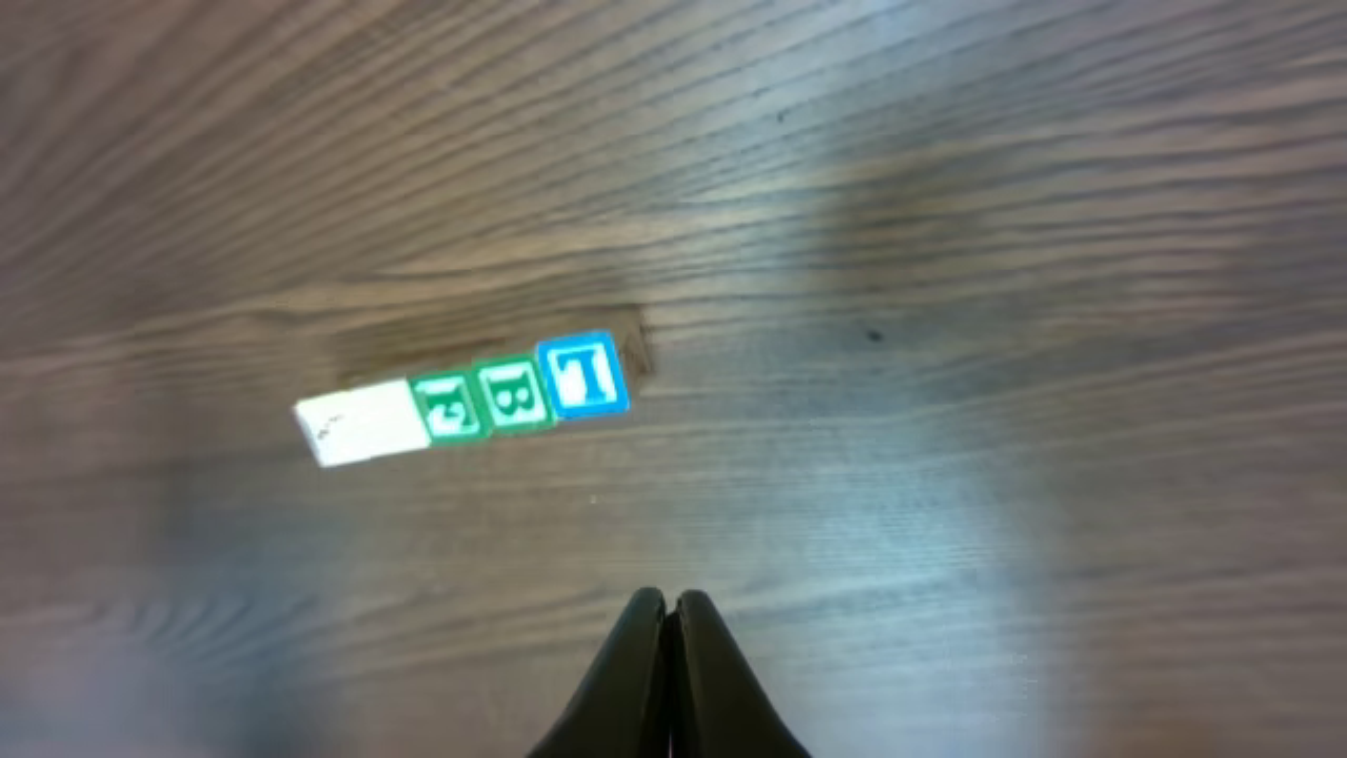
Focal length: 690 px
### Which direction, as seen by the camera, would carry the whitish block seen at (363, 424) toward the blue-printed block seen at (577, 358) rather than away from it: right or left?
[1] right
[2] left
[1]

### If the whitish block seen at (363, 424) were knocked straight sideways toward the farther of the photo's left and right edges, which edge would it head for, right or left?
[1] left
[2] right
[2]

